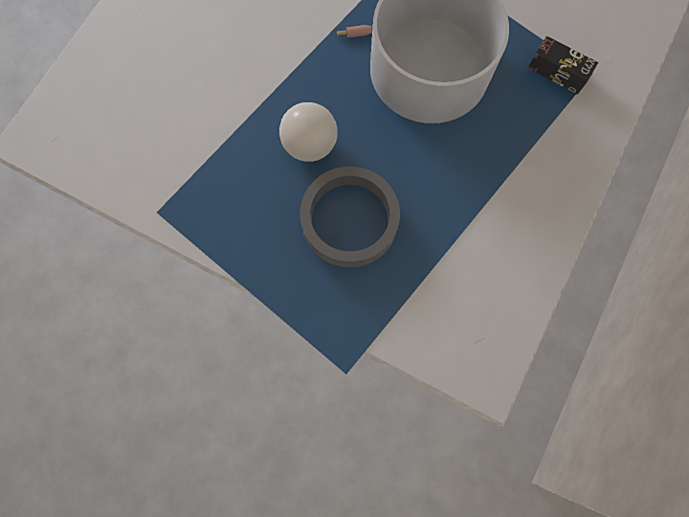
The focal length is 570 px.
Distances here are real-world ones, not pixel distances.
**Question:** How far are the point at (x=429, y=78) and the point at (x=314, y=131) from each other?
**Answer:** 0.155 metres.

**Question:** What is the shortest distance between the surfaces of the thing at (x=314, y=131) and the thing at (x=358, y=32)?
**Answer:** 0.101 metres.

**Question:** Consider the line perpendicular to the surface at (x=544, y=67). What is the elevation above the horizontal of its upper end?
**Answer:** 0 deg.

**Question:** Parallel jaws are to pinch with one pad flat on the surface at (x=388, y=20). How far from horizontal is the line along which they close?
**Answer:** 0 deg.

